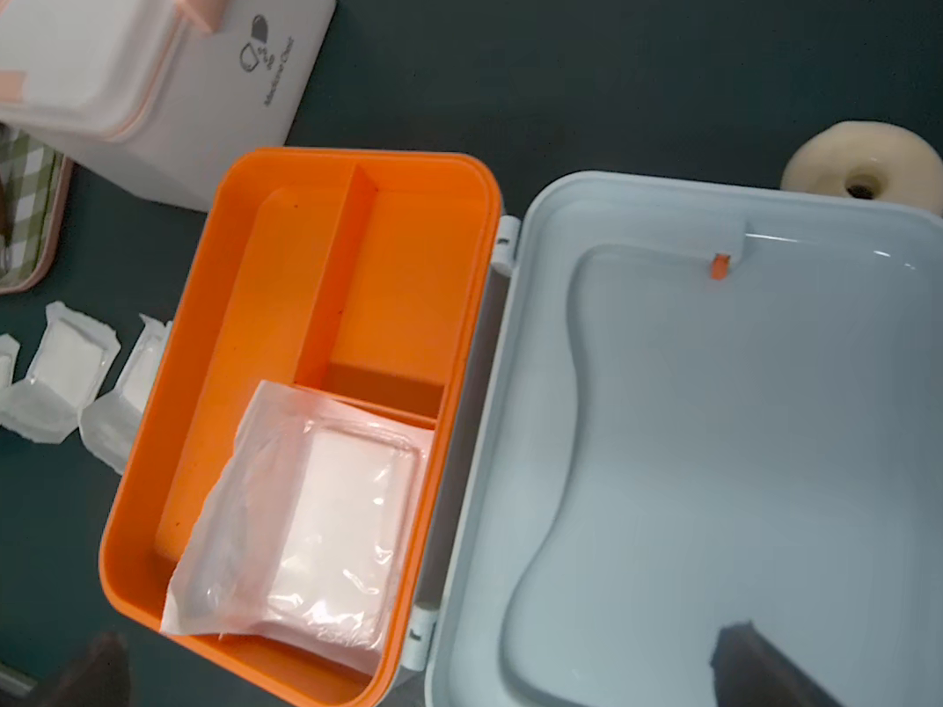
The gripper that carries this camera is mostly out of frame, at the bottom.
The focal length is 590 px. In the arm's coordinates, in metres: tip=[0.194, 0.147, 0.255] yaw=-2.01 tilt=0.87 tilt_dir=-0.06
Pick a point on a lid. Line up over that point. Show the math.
Lid: pixel (721, 464)
Where the gripper would land: (571, 600)
Error right in the image: about 0.059 m
Error up in the image: about 0.048 m
Image right, in the arm's axes = (cos(yaw), sin(yaw)) = (cos(-2.01), sin(-2.01)) = (-0.425, -0.905)
Image up, in the arm's axes = (-sin(yaw), cos(yaw)) = (0.905, -0.425)
Move = error right * image right + error up * image up = 0.059 * (-0.425, -0.905) + 0.048 * (0.905, -0.425) = (0.018, -0.074) m
New position = tip + move = (0.194, 0.147) + (0.018, -0.074) = (0.212, 0.073) m
Distance to move = sqrt(0.018^2 + (-0.074)^2) = 0.076 m
Lined up to begin with (within 0.02 m)? 0.076 >= 0.02, so no
